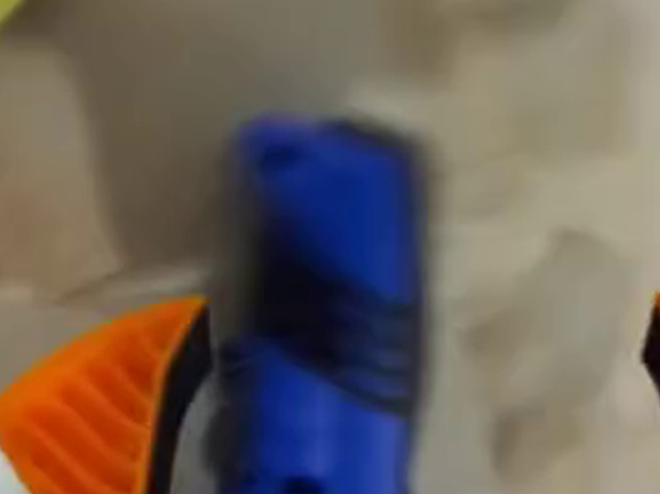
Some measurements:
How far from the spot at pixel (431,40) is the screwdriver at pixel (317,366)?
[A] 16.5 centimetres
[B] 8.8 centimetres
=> B
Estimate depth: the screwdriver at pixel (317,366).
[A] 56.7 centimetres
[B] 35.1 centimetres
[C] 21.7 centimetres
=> C
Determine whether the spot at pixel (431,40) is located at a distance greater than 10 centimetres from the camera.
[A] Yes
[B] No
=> A
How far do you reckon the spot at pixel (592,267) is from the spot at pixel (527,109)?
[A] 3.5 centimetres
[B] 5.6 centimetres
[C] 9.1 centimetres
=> B
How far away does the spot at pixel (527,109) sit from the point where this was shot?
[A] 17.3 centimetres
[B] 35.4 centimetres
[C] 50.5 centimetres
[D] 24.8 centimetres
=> D
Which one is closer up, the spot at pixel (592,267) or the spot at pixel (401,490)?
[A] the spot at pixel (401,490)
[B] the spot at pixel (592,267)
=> A
